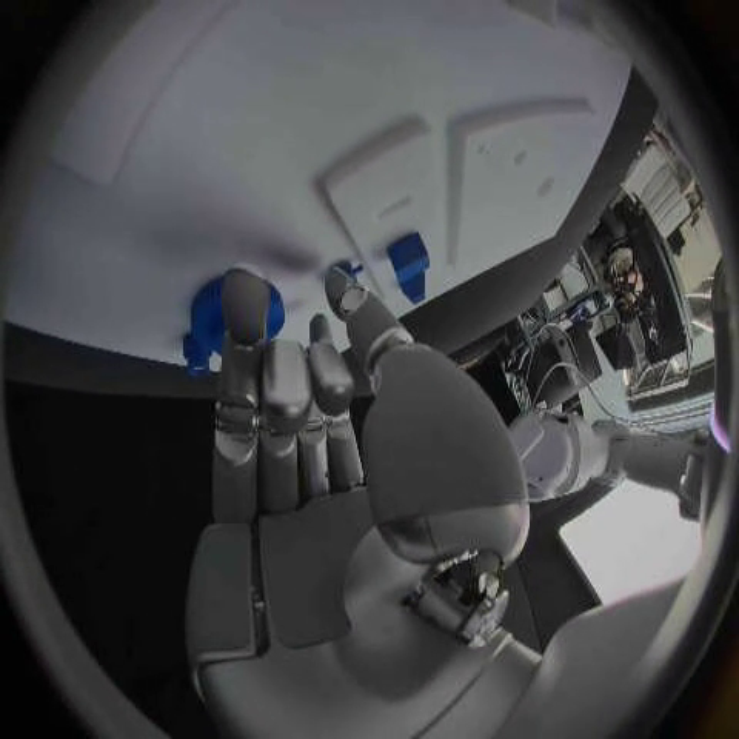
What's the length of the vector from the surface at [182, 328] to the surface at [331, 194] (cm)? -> About 12.1 cm apart.
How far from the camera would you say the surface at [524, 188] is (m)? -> The depth is 0.098 m.
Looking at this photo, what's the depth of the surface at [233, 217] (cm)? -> Close to 7.2 cm.
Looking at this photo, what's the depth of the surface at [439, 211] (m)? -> Somewhere near 0.111 m.
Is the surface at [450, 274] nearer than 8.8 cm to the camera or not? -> Nope.
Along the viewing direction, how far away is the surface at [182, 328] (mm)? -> 108 mm, roughly.
